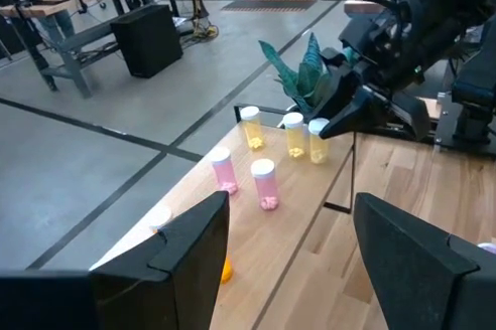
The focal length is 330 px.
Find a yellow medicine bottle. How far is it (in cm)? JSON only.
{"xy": [249, 113], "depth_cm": 46.7}
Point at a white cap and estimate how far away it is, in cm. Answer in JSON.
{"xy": [319, 123], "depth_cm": 42.6}
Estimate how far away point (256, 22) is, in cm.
425.2
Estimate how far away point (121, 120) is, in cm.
270.1
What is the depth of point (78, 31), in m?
3.24
